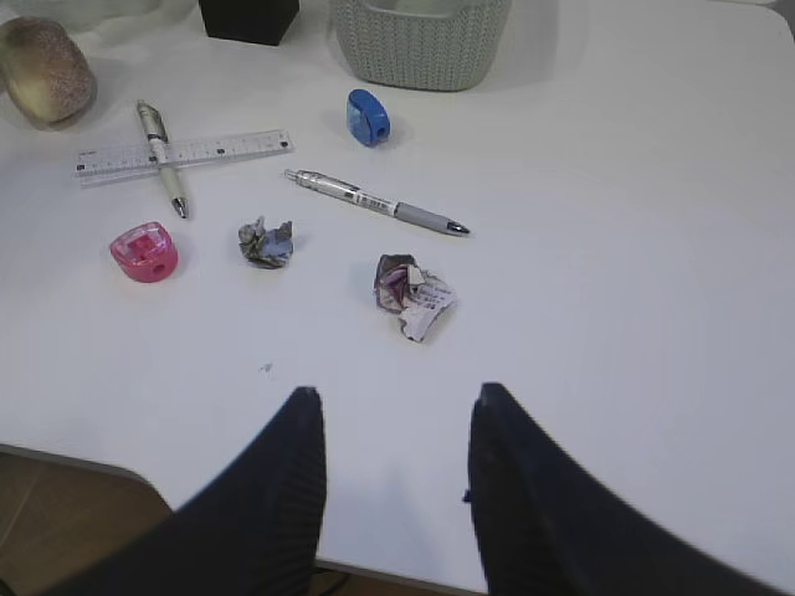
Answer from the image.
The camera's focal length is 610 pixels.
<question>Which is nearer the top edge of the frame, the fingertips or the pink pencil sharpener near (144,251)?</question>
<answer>The pink pencil sharpener near (144,251)</answer>
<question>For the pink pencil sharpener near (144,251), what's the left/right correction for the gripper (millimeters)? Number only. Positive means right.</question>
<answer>-161</answer>
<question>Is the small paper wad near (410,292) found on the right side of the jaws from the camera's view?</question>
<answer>Yes</answer>
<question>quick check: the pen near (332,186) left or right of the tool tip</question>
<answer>left</answer>
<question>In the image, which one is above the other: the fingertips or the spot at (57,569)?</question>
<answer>The fingertips</answer>
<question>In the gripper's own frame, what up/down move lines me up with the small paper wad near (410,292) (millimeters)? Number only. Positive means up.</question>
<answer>-98</answer>
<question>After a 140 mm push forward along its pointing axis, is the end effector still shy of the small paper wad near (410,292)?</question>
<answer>Yes</answer>
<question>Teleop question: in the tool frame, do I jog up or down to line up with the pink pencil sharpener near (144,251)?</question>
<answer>down</answer>
